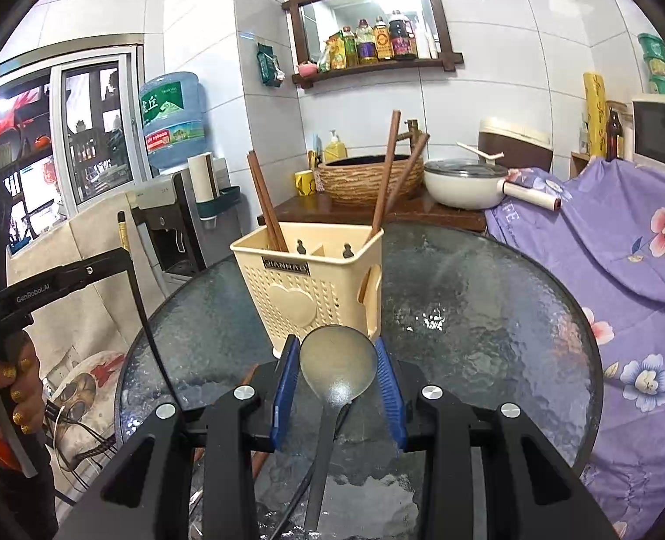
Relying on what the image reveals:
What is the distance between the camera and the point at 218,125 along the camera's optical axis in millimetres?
918

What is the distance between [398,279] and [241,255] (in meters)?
0.289

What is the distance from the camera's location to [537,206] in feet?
1.826

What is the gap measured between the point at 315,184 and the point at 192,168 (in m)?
0.565

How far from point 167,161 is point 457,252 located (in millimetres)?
1034

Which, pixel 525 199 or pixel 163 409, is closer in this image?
pixel 163 409

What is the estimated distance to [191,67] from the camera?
2.665 ft

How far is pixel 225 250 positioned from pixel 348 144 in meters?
0.739

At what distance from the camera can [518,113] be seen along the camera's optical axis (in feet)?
2.579

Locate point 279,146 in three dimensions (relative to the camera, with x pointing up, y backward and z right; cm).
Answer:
(53.8, -106.3, -23.2)

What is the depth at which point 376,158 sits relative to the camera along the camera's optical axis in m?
1.070

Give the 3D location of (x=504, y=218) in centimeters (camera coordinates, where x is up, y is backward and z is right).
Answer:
(15.1, -64.8, 49.5)

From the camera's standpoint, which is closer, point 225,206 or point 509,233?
point 509,233

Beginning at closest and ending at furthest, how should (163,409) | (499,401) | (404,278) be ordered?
(163,409) → (499,401) → (404,278)

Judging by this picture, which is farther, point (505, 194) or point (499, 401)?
point (505, 194)

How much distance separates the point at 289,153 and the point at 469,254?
3.066ft

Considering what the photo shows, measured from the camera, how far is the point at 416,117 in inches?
38.99

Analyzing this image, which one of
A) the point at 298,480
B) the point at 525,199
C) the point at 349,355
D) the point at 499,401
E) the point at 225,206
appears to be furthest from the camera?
the point at 225,206

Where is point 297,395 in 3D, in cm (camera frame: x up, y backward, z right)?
(-13.8, -27.2, -3.9)

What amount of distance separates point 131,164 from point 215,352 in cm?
108.2

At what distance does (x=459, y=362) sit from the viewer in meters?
0.275

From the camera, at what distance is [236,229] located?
111.3 centimetres

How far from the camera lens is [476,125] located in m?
0.897
